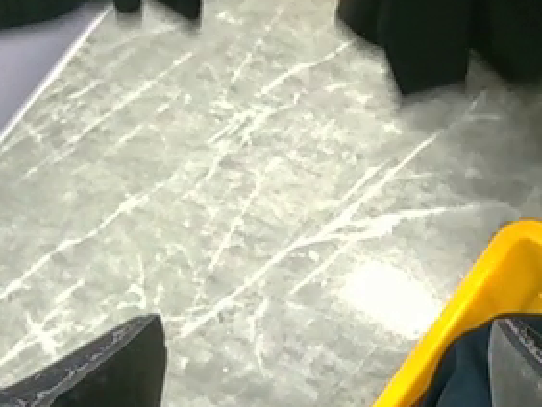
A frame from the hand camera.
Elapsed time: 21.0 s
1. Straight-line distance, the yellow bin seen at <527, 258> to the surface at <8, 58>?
Approx. 55.8cm.
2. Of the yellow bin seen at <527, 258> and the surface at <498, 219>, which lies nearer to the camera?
The yellow bin seen at <527, 258>.
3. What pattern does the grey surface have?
It has a marble-like pattern of white streaks running mostly diagonally.
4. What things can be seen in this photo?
A grey marbled surface, part of a yellow bin with dark cloth in it, black items along the top, and dark gripper fingers at the bottom.
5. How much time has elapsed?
21.0 seconds have elapsed.
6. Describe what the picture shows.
A gripper's view looks down on a grey marbled surface, with black items at the top edge and a yellow bin holding something dark in the lower right corner.
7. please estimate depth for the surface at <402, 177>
Approx. 52.5cm.
